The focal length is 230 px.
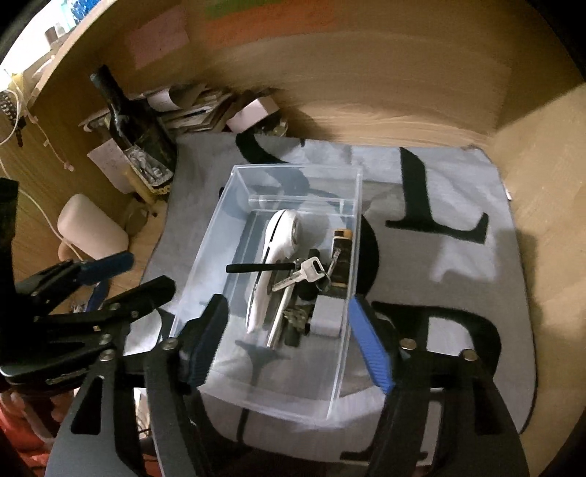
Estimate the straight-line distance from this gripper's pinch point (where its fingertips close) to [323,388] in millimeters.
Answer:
115

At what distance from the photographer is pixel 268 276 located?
0.714 ft

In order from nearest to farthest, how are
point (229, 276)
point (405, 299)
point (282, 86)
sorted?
point (405, 299) → point (229, 276) → point (282, 86)

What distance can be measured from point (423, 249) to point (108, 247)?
0.465 m

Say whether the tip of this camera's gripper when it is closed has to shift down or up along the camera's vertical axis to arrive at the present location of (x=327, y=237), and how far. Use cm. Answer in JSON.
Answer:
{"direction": "up", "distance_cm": 4.5}

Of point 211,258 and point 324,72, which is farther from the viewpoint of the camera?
point 324,72

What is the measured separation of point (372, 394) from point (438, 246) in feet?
0.578

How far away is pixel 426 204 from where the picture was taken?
251 mm

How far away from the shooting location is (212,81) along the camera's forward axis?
0.306 meters

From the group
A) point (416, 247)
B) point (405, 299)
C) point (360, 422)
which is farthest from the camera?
point (416, 247)

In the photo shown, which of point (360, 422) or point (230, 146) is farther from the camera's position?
point (230, 146)

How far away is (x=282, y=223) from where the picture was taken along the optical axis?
23.7cm

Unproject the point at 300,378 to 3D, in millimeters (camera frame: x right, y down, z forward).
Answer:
(13, 127, 190)

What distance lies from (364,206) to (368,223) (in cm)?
2.7

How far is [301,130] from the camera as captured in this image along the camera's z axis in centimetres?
37.7

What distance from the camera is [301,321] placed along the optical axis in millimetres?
203

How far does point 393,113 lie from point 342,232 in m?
0.248

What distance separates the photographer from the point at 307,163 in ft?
1.049

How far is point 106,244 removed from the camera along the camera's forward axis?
0.963ft

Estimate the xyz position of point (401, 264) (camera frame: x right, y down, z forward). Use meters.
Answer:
(0.125, 0.021, 0.223)

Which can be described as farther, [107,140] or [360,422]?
[107,140]

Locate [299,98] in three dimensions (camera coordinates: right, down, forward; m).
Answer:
(0.022, -0.246, 0.323)

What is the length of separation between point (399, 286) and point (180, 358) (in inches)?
8.40

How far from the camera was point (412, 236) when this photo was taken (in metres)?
0.236

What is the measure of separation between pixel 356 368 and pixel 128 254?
8.98 inches

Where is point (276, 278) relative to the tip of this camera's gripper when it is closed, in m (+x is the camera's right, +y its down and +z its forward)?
(-0.011, -0.003, 0.097)

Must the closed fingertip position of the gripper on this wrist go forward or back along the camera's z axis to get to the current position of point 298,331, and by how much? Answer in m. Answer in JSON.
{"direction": "forward", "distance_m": 0.080}
